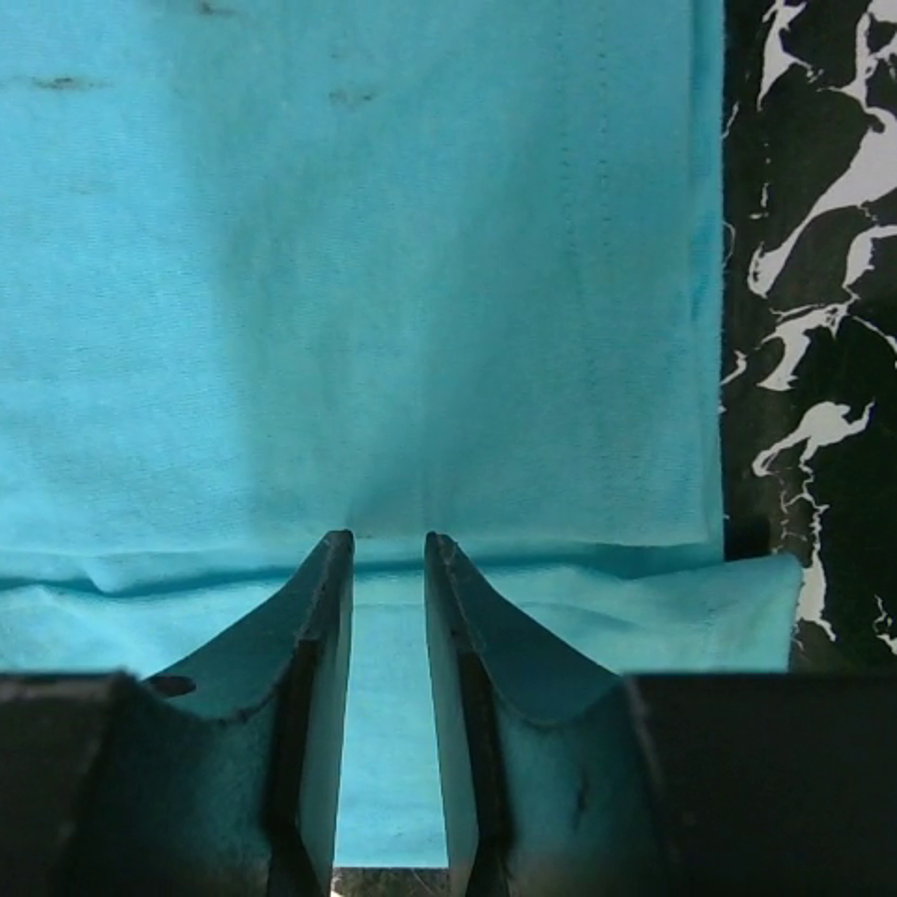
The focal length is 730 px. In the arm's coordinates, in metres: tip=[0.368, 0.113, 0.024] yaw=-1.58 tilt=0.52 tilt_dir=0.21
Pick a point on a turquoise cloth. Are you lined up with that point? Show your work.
Turquoise cloth: pixel (176, 288)
Where the gripper would land: (391, 532)
Offset right in the image ≈ -0.041 m
Offset up in the image ≈ 0.052 m
Image right, in the arm's axes = (cos(yaw), sin(yaw)) = (cos(-1.58), sin(-1.58)) = (-0.009, -1.000)
Image up, in the arm's axes = (-sin(yaw), cos(yaw)) = (1.000, -0.009)
Move = offset right * image right + offset up * image up = -0.041 * (-0.009, -1.000) + 0.052 * (1.000, -0.009) = (0.052, 0.041) m
Target = tip + move = (0.368, 0.113) + (0.052, 0.041) = (0.420, 0.154) m
Length of the move = sqrt(0.052^2 + 0.041^2) = 0.066 m
Lined up (within 0.02 m)? 0.066 >= 0.02, so no
